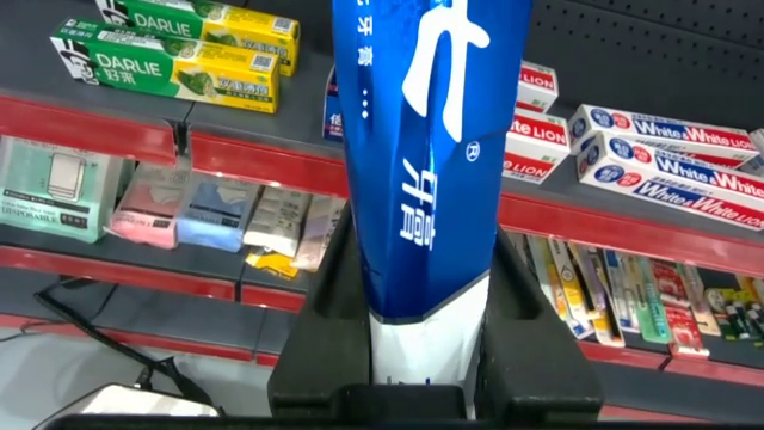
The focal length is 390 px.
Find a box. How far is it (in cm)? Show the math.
Position in the image: (115, 57)
Endpoints: (160, 94), (170, 38)
Size in pixels = √((170 - 160)² + (94 - 38)²) = 57 px
Real size ≈ 5.2 cm
Depth = focal length × real size / size in pixels = 390 × 5.2 / 57 = 35.6 cm
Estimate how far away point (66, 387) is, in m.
0.995
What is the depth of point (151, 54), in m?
0.345
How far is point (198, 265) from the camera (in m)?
0.721
